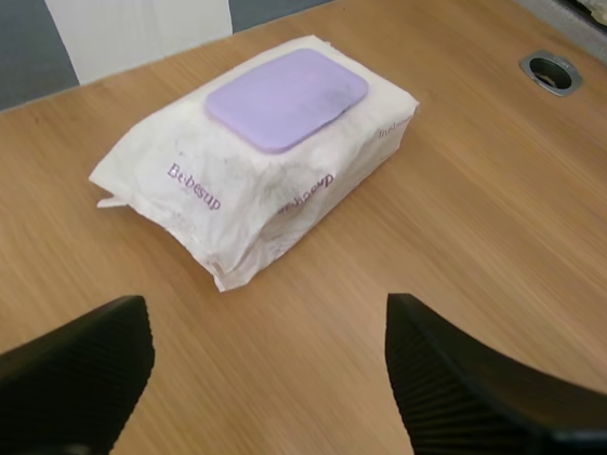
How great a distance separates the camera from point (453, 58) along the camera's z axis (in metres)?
0.480

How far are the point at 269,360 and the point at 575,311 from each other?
0.800 feet

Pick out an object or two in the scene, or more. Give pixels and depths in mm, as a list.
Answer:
- lid (287, 97): 278 mm
- round grommet (549, 71): 505 mm
- pack (250, 192): 251 mm

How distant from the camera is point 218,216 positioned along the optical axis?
25.8 centimetres

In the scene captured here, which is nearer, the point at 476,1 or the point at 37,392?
the point at 37,392

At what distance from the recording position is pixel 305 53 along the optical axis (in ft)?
1.033

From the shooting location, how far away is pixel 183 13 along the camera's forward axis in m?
0.381

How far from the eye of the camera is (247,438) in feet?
0.782

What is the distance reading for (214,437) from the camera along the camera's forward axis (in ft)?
0.772

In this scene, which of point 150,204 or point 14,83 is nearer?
point 150,204

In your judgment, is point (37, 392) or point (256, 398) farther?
point (256, 398)

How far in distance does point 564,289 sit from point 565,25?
41.2cm

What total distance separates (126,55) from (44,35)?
2.51 inches

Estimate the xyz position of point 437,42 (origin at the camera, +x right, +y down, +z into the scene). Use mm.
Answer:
(158, -218, 492)

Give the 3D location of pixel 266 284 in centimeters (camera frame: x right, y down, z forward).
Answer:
(-2.5, 4.0, 29.1)

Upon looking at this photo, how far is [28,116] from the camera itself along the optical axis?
0.327 meters

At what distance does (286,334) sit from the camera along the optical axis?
0.275 m

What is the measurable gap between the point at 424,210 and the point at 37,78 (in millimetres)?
326
